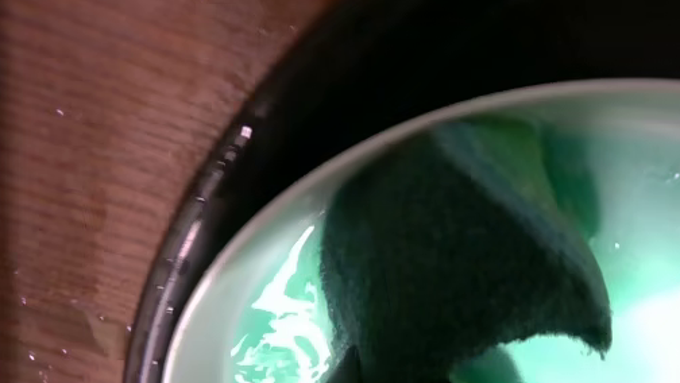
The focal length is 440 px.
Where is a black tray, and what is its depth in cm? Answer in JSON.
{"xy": [436, 38], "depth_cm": 8.7}
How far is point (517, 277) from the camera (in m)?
0.080
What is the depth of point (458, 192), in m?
0.081
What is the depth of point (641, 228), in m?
0.096
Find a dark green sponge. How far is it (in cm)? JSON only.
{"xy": [460, 273], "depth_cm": 7.9}
